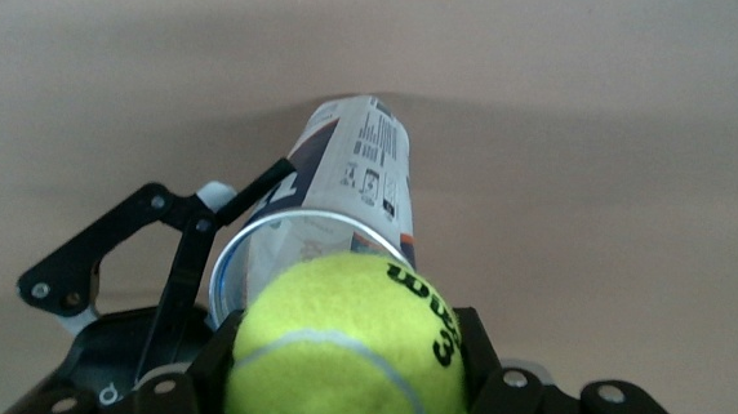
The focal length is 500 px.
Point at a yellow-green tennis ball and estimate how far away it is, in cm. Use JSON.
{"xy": [350, 365], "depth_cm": 11.7}
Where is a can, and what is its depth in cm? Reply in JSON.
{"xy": [345, 200], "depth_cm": 18.5}
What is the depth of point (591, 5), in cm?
33.6
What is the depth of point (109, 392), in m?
0.186
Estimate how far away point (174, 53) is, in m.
0.356
